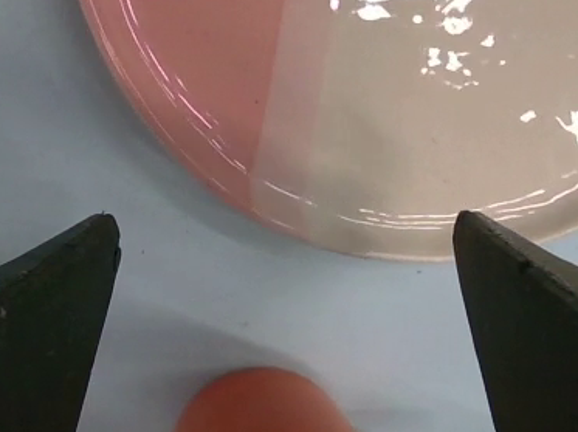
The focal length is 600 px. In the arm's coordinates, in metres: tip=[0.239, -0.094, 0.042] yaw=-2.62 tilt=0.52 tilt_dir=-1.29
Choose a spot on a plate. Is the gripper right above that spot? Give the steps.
Plate: pixel (391, 6)
Where the gripper would land: (272, 184)
Gap right in the picture ≈ 0.034 m
Gap up in the picture ≈ 0.049 m
Picture right, in the arm's axes = (cos(yaw), sin(yaw)) = (cos(-2.62), sin(-2.62)) = (-0.867, -0.498)
Picture up, in the arm's axes = (-sin(yaw), cos(yaw)) = (0.498, -0.867)
Move = gap right × picture right + gap up × picture up = 0.034 × (-0.867, -0.498) + 0.049 × (0.498, -0.867) = (-0.005, -0.059) m
Goal = tip + move = (0.239, -0.094) + (-0.005, -0.059) = (0.234, -0.153) m
Distance to move = √((-0.005)² + (-0.059)²) = 0.059 m
Lined up (within 0.02 m)? 0.059 ≥ 0.02, so no
